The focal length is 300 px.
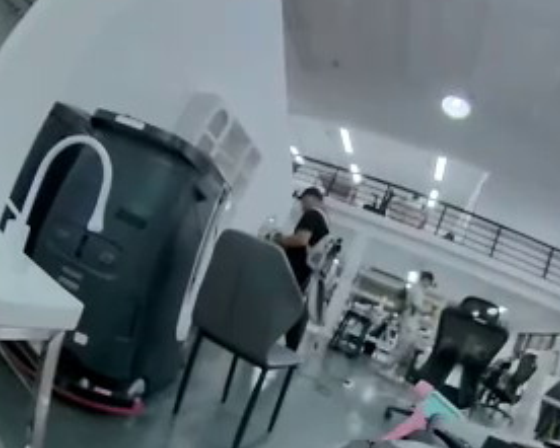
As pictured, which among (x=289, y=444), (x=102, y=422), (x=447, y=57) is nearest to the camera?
(x=102, y=422)

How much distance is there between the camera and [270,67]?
331.7 cm

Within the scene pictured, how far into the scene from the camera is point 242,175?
10.884 feet

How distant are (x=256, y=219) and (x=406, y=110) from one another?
15.023 feet

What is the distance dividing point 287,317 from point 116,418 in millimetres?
749

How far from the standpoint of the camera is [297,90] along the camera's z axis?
770.9 centimetres

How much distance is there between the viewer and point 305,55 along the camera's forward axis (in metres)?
6.668

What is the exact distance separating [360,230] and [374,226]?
0.990 ft

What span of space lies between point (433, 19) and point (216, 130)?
438.0 centimetres

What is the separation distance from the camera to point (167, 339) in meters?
1.256

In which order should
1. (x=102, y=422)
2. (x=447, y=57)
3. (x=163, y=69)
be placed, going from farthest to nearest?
(x=447, y=57)
(x=163, y=69)
(x=102, y=422)

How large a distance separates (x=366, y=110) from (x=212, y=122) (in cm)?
541.4

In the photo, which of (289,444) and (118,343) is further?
(289,444)

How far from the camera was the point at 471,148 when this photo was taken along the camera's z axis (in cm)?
602.7

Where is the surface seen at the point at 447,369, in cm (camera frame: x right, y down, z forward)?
(110.2, 97.1, 168.7)

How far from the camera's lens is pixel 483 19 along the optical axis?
3904 mm

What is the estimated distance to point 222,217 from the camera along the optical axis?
4.915 ft

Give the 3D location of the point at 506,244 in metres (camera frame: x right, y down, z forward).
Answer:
(4.554, 0.242, 5.175)

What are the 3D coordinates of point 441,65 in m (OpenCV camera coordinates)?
(2.798, -3.114, 5.097)

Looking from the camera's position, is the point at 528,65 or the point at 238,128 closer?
the point at 238,128

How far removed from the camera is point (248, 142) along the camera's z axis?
3.214m

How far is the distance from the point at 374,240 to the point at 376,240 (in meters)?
0.066

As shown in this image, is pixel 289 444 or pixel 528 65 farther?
pixel 528 65
